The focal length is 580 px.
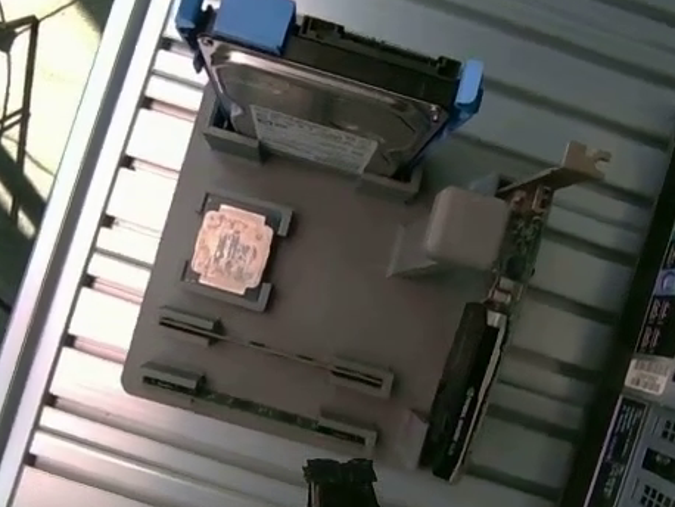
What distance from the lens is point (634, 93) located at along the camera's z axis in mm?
391

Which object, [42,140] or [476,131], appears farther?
[42,140]

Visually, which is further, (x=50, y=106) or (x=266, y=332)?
(x=50, y=106)

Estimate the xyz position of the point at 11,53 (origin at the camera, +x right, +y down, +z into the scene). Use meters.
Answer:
(-0.677, -0.414, 1.189)

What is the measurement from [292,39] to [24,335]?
0.860 feet

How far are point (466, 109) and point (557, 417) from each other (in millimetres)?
241

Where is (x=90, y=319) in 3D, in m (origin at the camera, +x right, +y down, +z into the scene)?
(-0.157, 0.042, 0.360)

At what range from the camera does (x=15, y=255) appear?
115.8 cm

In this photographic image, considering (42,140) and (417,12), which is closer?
(417,12)

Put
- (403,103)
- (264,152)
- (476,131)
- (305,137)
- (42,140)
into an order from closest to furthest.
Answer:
(403,103) → (305,137) → (264,152) → (476,131) → (42,140)

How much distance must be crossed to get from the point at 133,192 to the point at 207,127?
0.249 feet

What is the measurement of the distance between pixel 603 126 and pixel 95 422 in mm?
379

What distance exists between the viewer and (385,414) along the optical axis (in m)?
0.357

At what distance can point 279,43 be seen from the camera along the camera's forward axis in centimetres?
21.5

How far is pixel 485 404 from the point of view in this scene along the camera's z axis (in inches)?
11.43

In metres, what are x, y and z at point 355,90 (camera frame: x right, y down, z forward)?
(0.007, -0.061, 0.223)

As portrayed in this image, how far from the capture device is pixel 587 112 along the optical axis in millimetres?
388

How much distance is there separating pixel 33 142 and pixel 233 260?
1033 mm

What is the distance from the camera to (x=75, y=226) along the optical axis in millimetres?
365

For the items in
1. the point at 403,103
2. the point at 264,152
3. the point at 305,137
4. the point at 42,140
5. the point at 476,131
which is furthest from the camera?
the point at 42,140

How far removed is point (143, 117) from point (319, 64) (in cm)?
19.0

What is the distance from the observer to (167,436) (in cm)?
35.7

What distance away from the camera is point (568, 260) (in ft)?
1.251
